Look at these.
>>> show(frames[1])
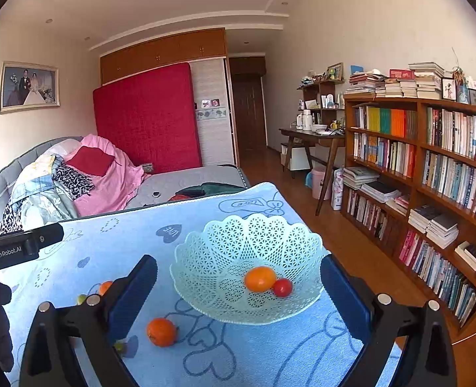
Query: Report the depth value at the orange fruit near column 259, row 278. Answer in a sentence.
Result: Its depth is about 0.25 m.
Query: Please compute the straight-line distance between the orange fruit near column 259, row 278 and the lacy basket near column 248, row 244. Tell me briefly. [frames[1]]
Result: approx 0.10 m
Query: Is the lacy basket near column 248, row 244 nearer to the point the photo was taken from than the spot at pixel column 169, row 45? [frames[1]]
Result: yes
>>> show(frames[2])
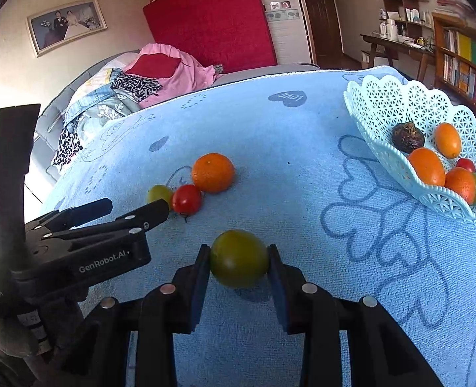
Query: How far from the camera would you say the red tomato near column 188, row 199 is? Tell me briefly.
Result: Roughly 0.17 m.
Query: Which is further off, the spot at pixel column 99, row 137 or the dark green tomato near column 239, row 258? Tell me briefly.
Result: Farther: the spot at pixel column 99, row 137
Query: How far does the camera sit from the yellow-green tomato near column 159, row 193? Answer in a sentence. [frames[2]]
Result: I'd estimate 0.18 m.
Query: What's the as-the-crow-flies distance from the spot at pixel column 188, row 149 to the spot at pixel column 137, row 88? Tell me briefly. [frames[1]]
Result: Best guess: 1.35 m.
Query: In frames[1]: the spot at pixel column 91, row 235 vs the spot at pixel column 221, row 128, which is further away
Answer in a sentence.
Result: That's the spot at pixel column 221, row 128.
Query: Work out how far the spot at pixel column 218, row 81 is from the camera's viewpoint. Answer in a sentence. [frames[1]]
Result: The depth is 3.04 m.
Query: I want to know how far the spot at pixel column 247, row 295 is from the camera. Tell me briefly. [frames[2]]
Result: Roughly 0.12 m.
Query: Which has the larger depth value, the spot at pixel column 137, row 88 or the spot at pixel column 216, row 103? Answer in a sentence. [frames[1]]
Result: The spot at pixel column 216, row 103 is the more distant one.
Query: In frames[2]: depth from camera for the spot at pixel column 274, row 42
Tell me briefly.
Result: 2.41 m from the camera.
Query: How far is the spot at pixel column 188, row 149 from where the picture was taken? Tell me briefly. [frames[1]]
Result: Looks like 3.02 m.
